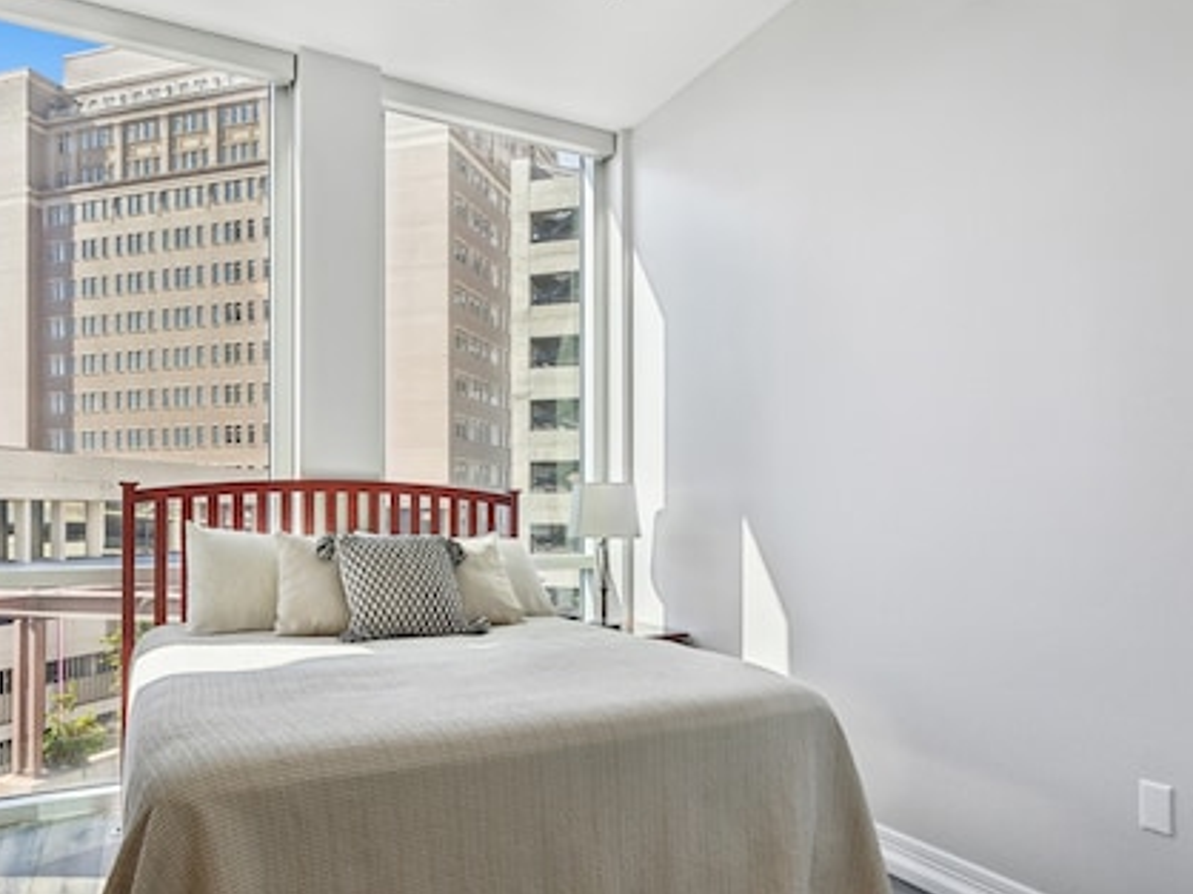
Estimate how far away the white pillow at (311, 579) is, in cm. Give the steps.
Opposite edges: (310, 536), (310, 636)
True span ≈ 31.6 cm
Apparent span = 636 - 536 = 100 px
Focal length ≈ 940 px
Depth = focal length × true span / apparent span = 940 × 31.6 / 100 = 297.0 cm
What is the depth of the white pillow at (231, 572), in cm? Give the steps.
Opposite edges: (231, 529), (231, 634)
True span ≈ 33.7 cm
Apparent span = 634 - 529 = 105 px
Depth = focal length × true span / apparent span = 940 × 33.7 / 105 = 301.7 cm
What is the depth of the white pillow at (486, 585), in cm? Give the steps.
Opposite edges: (476, 536), (498, 625)
True span ≈ 30.7 cm
Apparent span = √((498 - 476)² + (625 - 536)²) = 92 px
Depth = focal length × true span / apparent span = 940 × 30.7 / 92 = 313.7 cm
